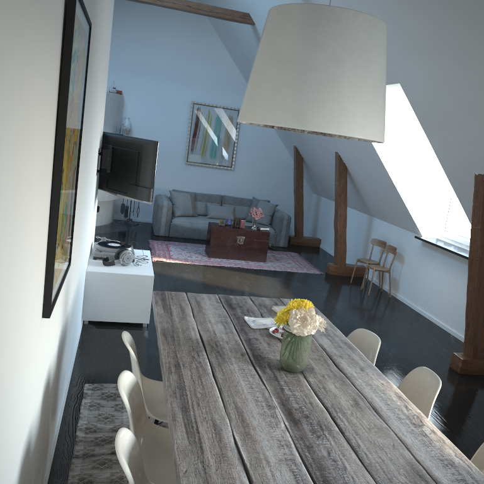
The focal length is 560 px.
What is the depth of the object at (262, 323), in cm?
342.8
